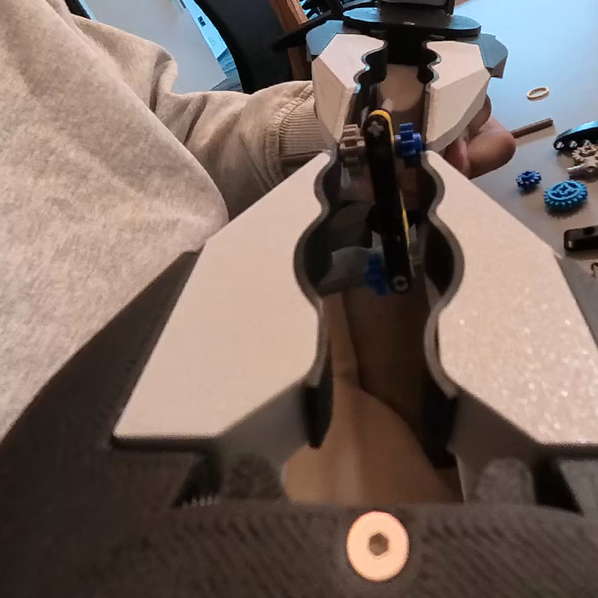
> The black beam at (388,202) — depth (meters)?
0.136
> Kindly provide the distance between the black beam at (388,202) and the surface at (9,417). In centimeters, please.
15.3
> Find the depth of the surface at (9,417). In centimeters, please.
20.4
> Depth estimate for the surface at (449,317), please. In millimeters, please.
80
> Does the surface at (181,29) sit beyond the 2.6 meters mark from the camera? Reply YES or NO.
YES
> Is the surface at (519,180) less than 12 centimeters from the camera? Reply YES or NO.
NO
